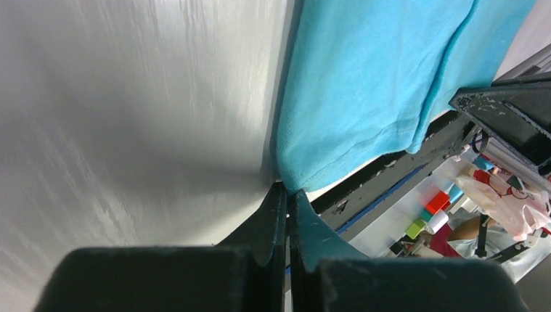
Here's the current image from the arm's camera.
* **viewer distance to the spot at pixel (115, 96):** 7.0 cm.
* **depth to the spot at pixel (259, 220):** 9.8 cm.
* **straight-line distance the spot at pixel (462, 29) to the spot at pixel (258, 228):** 15.0 cm.
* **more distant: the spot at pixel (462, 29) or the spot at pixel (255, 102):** The spot at pixel (462, 29).
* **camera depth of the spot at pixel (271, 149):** 12.7 cm.
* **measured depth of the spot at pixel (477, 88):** 23.2 cm.
